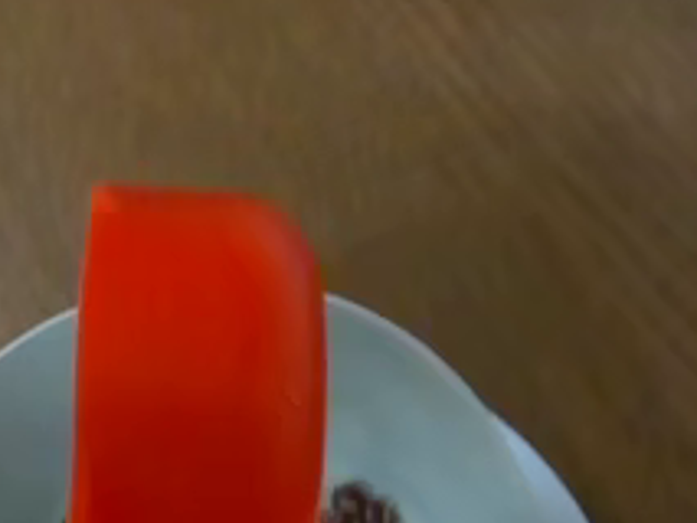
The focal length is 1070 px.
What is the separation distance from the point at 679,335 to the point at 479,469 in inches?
4.77

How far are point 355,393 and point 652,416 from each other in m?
0.10

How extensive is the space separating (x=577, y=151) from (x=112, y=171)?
0.462 ft

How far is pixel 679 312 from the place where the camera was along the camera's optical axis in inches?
11.94

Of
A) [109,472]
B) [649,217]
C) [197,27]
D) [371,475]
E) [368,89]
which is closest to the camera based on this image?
[109,472]

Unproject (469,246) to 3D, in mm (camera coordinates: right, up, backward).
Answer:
(32, 3, -320)

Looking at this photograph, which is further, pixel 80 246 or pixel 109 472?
pixel 80 246

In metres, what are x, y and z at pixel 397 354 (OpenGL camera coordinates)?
(0.008, -0.017, -0.203)

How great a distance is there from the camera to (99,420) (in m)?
0.10

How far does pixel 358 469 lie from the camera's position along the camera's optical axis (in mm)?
228

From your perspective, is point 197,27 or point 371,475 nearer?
point 371,475

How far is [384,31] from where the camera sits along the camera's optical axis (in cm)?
37.5

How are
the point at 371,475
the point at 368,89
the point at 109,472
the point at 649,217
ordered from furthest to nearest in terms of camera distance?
the point at 368,89, the point at 649,217, the point at 371,475, the point at 109,472

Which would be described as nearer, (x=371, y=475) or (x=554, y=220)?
(x=371, y=475)

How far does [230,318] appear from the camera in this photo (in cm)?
10.7

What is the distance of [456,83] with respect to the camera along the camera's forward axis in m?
0.36

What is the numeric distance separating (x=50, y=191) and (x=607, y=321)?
175mm

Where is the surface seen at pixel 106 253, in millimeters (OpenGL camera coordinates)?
(-25, 1, -110)

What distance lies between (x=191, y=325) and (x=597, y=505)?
0.625 feet

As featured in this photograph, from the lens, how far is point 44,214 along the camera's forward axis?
0.34 metres

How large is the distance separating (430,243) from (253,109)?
80mm

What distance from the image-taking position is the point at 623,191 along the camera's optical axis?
1.074 feet

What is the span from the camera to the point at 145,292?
4.19 inches
